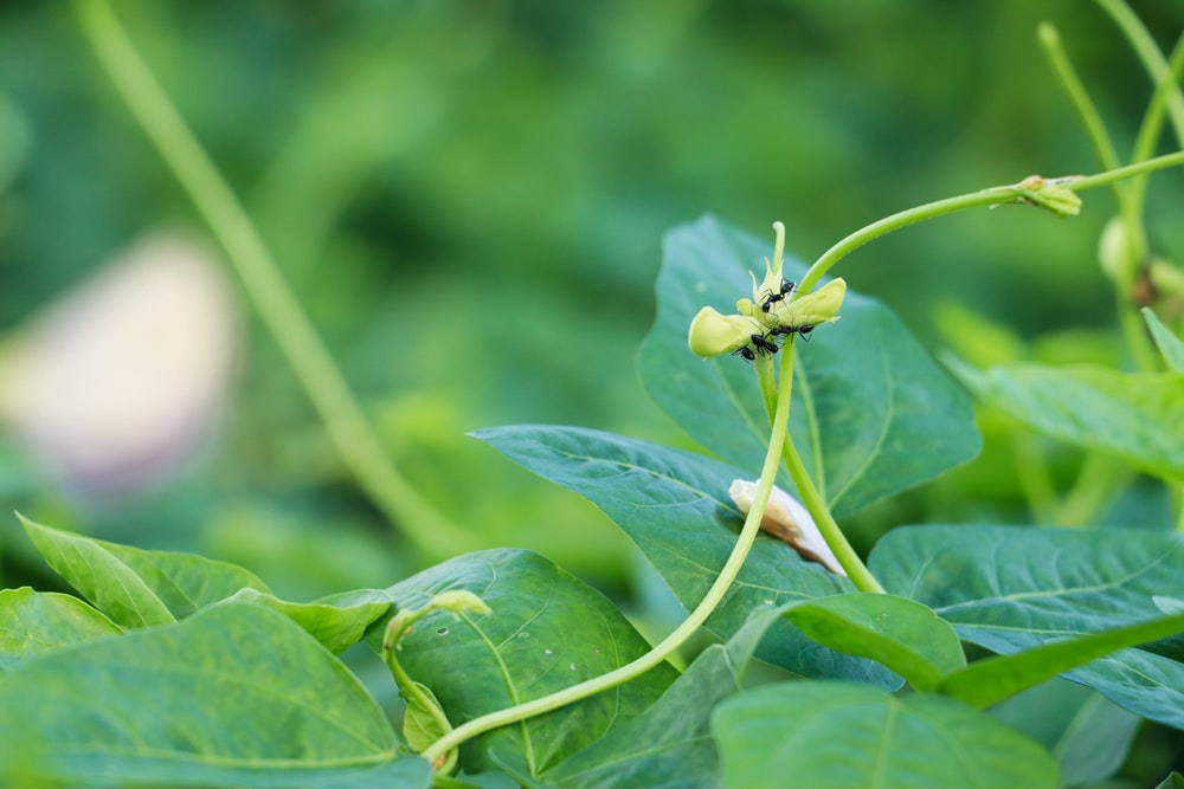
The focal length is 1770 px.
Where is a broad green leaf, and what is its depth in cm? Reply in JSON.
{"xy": [688, 531], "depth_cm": 31.3}
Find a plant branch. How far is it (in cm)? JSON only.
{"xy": [681, 631], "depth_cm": 29.2}
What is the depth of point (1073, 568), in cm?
32.9
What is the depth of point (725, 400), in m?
0.36
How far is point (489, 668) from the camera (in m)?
0.30
